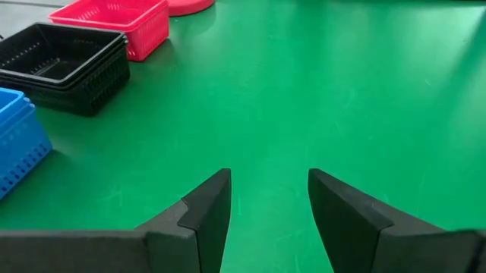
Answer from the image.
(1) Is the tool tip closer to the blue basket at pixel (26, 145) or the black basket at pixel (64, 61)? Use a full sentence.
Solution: Comparing distances from the fingertips to the blue basket at pixel (26, 145) and to the black basket at pixel (64, 61), the shorter one belongs to the blue basket.
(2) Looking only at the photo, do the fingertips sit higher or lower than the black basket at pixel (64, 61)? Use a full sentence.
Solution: The fingertips are lower in the photo.
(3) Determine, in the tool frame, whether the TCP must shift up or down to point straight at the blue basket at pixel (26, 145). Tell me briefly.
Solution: Move the gripper down.
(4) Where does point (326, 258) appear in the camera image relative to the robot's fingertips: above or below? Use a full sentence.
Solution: Point (326, 258) appears below the robot's fingertips in the camera image.
